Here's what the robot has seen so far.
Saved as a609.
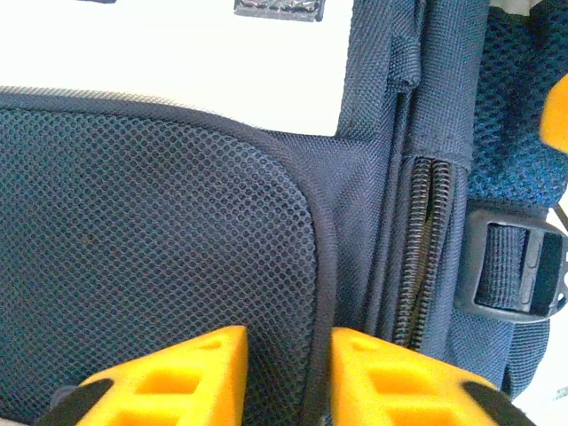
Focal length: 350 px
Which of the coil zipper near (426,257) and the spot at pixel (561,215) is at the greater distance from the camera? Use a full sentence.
Depth comparison of the coil zipper near (426,257) and the spot at pixel (561,215): the farther is the spot at pixel (561,215).
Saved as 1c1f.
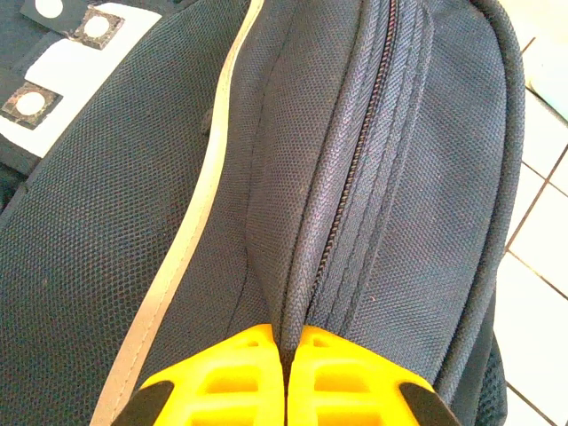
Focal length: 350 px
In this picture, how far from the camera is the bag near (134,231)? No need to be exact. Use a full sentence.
The camera depth at the bag near (134,231) is 0.14 m.
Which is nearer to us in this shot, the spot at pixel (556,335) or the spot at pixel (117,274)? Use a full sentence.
In this photo, of the spot at pixel (556,335) and the spot at pixel (117,274), the one closer to the camera is the spot at pixel (117,274).
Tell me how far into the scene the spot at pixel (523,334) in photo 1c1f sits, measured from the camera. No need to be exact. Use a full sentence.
The camera sees the spot at pixel (523,334) in photo 1c1f at a depth of 0.28 m.
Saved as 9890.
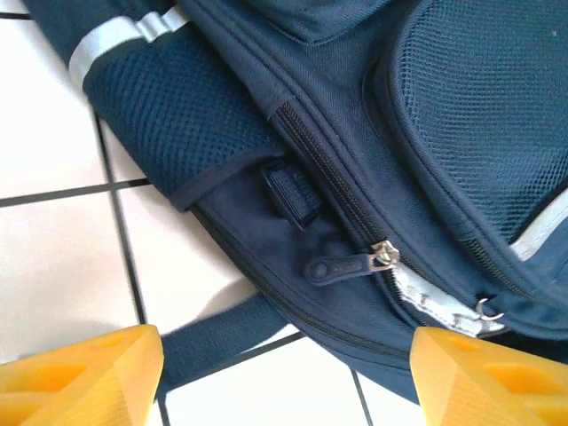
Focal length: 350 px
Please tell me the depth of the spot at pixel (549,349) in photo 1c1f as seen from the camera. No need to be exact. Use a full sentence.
The depth of the spot at pixel (549,349) in photo 1c1f is 0.28 m.
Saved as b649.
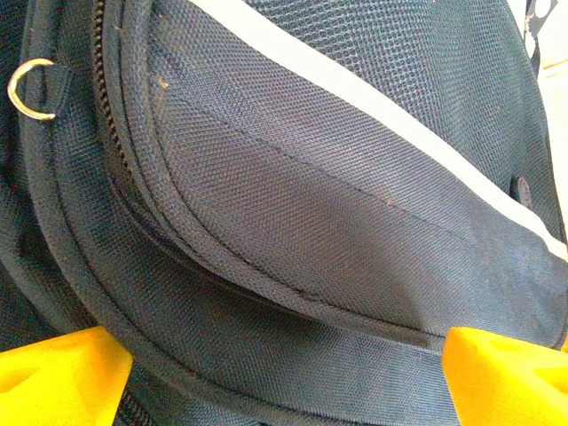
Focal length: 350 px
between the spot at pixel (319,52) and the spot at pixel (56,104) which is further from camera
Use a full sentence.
Of the spot at pixel (319,52) and the spot at pixel (56,104), the one with the larger depth is the spot at pixel (319,52).
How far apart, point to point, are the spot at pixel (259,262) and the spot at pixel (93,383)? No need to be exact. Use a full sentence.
Taking depth into account, the spot at pixel (259,262) and the spot at pixel (93,383) are 0.05 m apart.
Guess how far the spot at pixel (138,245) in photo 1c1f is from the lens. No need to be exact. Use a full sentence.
The camera depth at the spot at pixel (138,245) in photo 1c1f is 0.13 m.
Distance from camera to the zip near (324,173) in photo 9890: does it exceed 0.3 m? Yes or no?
no
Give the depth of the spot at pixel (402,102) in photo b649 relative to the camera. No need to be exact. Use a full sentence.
Measured from the camera, the spot at pixel (402,102) in photo b649 is 0.11 m away.
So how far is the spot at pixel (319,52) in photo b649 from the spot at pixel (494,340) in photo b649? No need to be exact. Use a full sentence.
The real-world distance between the spot at pixel (319,52) in photo b649 and the spot at pixel (494,340) in photo b649 is approximately 0.08 m.
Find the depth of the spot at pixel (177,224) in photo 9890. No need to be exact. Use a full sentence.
The camera depth at the spot at pixel (177,224) in photo 9890 is 0.18 m.
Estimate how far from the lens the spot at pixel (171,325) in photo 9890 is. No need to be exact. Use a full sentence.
From the lens, the spot at pixel (171,325) in photo 9890 is about 0.17 m away.
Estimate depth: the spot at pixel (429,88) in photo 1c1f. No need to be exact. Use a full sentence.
The distance between the camera and the spot at pixel (429,88) in photo 1c1f comes out to 0.10 m.
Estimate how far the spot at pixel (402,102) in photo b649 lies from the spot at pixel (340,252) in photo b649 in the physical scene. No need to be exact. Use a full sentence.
The spot at pixel (340,252) in photo b649 and the spot at pixel (402,102) in photo b649 are 0.05 m apart.
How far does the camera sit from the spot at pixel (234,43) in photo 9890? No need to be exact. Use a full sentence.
The z-distance from the camera to the spot at pixel (234,43) in photo 9890 is 0.14 m.
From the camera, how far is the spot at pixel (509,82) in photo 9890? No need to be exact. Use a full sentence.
Measured from the camera, the spot at pixel (509,82) in photo 9890 is 0.15 m away.
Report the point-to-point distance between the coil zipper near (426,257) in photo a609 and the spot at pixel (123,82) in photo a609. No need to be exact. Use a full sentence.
The 3D distance between the coil zipper near (426,257) in photo a609 and the spot at pixel (123,82) in photo a609 comes to 0.10 m.
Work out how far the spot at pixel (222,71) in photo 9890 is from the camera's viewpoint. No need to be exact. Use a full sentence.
Relative to the camera, the spot at pixel (222,71) in photo 9890 sits at a depth of 0.15 m.
